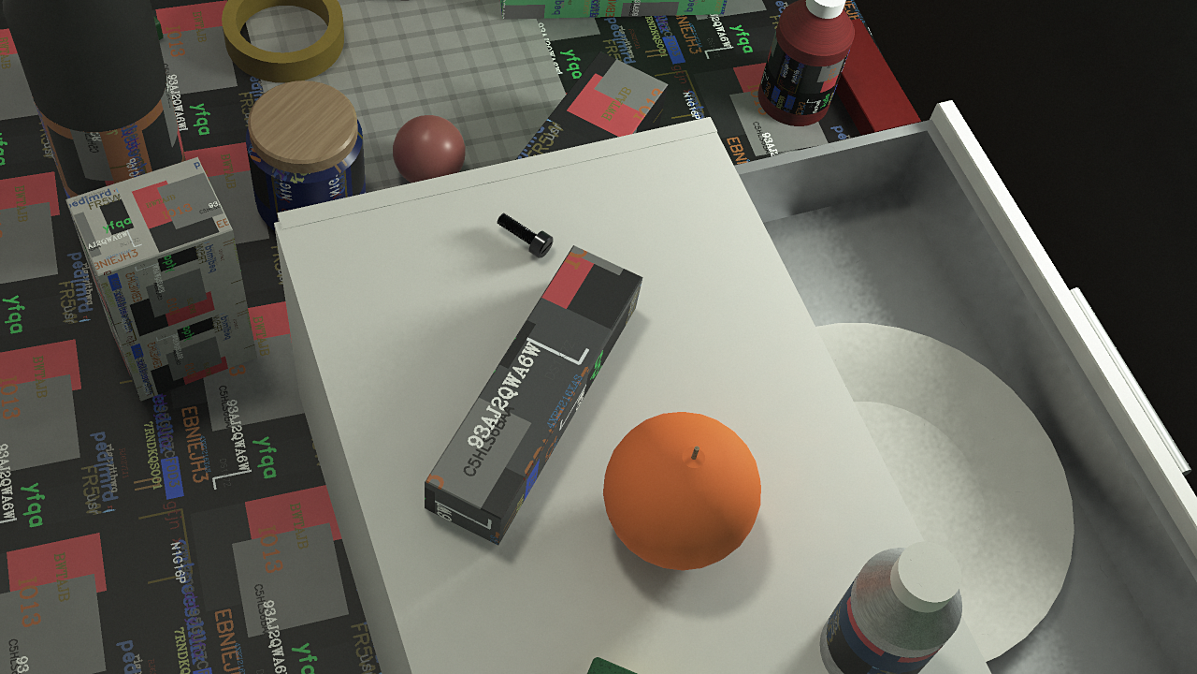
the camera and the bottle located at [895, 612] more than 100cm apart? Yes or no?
No
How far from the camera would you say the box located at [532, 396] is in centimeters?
77.5
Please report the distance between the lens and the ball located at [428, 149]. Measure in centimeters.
109.9
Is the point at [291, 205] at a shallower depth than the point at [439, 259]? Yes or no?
No
